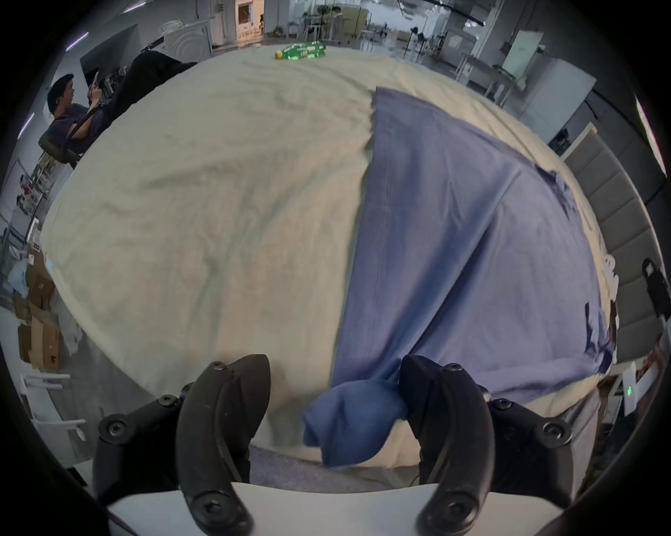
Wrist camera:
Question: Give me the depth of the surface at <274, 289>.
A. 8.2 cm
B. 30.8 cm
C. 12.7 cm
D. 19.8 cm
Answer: C. 12.7 cm

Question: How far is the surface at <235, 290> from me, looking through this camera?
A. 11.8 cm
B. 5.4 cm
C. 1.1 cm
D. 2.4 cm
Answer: A. 11.8 cm

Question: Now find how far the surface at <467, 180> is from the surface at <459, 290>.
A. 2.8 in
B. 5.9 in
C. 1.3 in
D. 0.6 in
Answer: B. 5.9 in

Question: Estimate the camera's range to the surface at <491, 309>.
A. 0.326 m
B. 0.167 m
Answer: B. 0.167 m

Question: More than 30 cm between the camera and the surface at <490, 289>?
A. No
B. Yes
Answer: A. No

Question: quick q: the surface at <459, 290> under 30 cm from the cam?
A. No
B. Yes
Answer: B. Yes

